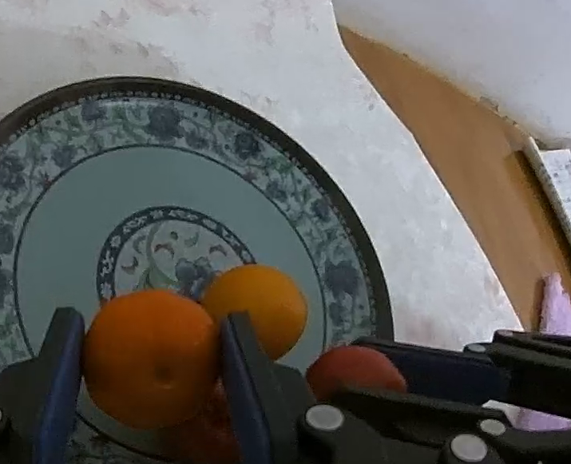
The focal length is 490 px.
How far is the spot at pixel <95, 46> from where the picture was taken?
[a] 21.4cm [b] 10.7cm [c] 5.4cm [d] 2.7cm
[a]

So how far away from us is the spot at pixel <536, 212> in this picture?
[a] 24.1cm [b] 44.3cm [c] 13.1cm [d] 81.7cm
[b]

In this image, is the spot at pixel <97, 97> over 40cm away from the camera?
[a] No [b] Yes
[a]

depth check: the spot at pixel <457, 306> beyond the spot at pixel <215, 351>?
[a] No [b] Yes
[b]

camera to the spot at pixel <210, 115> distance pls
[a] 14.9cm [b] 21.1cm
[b]

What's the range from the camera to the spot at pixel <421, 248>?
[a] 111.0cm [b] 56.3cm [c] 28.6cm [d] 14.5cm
[c]

